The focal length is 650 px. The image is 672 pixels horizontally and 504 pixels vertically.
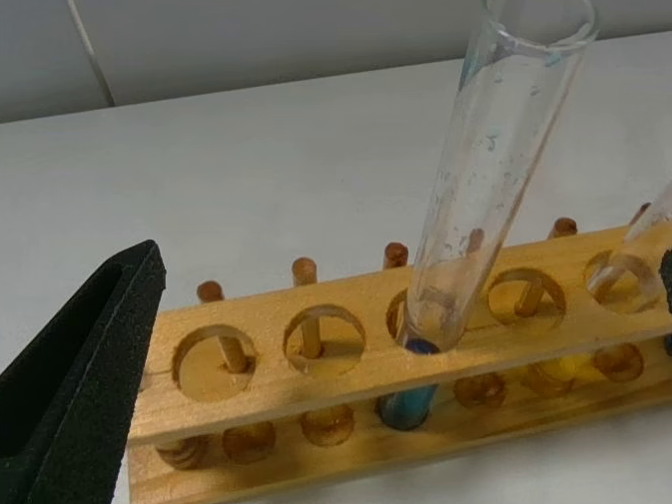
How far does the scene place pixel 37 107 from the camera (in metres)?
0.363

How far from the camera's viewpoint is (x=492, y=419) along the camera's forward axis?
0.239 meters

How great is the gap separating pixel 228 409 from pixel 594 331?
10.3 centimetres

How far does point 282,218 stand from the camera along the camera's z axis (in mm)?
313

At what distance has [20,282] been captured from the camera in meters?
0.296

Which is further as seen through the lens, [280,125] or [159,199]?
[280,125]

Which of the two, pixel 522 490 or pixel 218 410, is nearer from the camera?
pixel 218 410

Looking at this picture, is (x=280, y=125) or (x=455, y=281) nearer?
(x=455, y=281)

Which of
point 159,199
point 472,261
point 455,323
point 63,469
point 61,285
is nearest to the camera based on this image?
point 63,469

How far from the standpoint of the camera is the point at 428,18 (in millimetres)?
357

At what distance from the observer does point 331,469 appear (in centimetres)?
23.0

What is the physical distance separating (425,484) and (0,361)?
184mm

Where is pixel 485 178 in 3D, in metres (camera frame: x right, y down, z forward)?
(0.027, -0.013, 0.117)

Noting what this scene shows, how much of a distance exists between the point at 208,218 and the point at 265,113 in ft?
0.243

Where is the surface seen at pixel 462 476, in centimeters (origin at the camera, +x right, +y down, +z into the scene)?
(4.8, 8.6, 24.0)

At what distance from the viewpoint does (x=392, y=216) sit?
0.312 m

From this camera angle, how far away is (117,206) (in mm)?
320

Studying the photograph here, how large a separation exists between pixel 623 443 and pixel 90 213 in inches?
10.26

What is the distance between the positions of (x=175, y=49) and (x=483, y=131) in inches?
10.93

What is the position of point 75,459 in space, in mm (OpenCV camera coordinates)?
(-33, 26, 82)

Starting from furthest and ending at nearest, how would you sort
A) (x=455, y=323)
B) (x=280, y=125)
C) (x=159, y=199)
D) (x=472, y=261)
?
(x=280, y=125) → (x=159, y=199) → (x=455, y=323) → (x=472, y=261)

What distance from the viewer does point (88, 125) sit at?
1.153 feet

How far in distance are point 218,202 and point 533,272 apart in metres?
0.177
